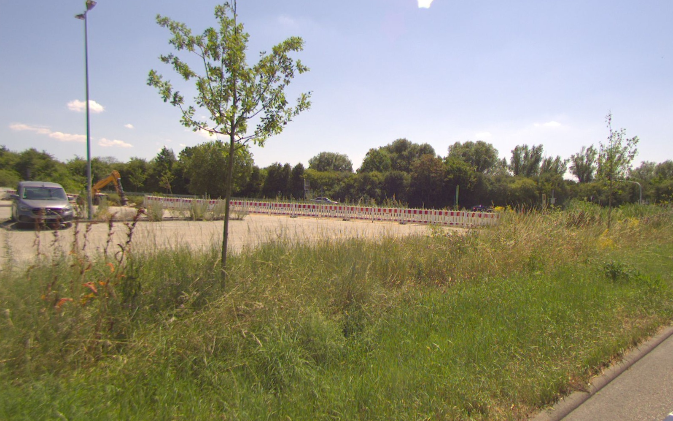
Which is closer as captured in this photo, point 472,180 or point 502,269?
point 502,269

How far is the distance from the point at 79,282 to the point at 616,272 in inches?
343

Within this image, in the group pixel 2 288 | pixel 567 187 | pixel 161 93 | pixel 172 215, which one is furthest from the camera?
pixel 567 187

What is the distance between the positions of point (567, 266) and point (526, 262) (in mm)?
708

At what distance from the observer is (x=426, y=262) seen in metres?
6.70

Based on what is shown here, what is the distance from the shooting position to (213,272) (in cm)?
608

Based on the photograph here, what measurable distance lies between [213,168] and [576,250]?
145 ft

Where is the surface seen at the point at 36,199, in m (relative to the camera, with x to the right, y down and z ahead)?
(-11.75, -0.42, 16.65)

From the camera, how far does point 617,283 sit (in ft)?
22.0

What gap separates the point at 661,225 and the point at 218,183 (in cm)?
4120

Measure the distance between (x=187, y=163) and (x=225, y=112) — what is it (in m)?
48.5

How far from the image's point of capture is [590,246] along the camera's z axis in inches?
361

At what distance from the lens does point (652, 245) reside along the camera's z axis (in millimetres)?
11686

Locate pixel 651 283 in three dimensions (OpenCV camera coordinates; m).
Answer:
(4.97, 1.11, 6.52)

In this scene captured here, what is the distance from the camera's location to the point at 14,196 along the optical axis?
55.5 ft

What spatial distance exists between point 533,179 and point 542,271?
249 feet

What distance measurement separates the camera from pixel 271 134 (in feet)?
18.6

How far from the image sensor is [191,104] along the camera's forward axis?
545 centimetres

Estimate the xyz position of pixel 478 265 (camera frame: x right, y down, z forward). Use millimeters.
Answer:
(2280, 851, 6662)

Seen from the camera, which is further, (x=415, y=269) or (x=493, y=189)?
(x=493, y=189)

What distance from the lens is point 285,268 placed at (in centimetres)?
627

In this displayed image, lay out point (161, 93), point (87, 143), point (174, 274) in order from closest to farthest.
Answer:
point (161, 93), point (174, 274), point (87, 143)

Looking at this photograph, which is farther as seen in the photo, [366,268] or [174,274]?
[366,268]
